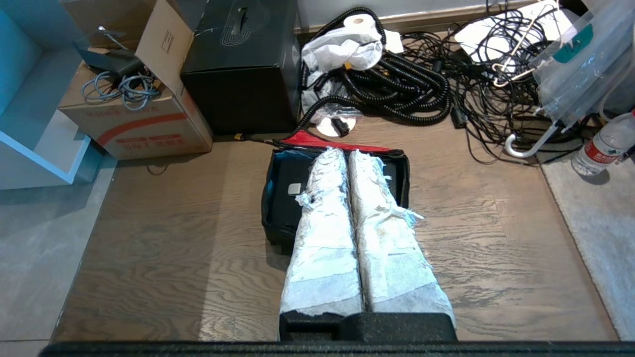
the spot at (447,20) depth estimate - 42 in
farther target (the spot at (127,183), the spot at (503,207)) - the spot at (127,183)
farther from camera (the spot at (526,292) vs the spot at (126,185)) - the spot at (126,185)
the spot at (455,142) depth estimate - 34 in
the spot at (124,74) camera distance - 31 in
